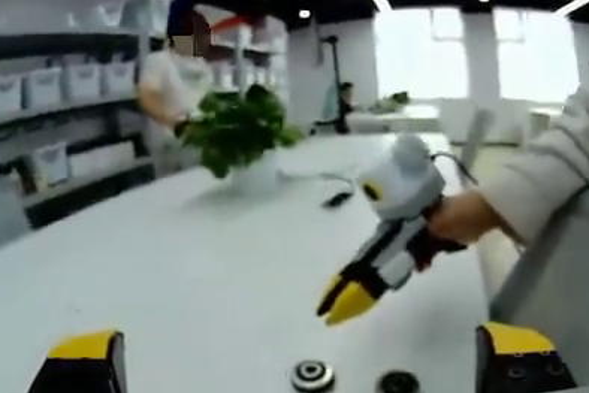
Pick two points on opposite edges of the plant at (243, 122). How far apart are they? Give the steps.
Physical span ≈ 28.2 cm
Endpoints: (193, 146), (281, 105)
Apparent span = √((281 - 193)² + (146 - 105)²) = 97 px
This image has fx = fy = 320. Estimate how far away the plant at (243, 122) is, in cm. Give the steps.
Depth = focal length · physical span / apparent span = 320 · 28.2 / 97 = 93.0 cm
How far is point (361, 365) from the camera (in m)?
0.29
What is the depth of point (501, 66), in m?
4.08
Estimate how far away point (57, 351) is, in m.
0.07
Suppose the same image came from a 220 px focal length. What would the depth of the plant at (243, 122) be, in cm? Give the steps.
Depth = focal length · physical span / apparent span = 220 · 28.2 / 97 = 64.0 cm
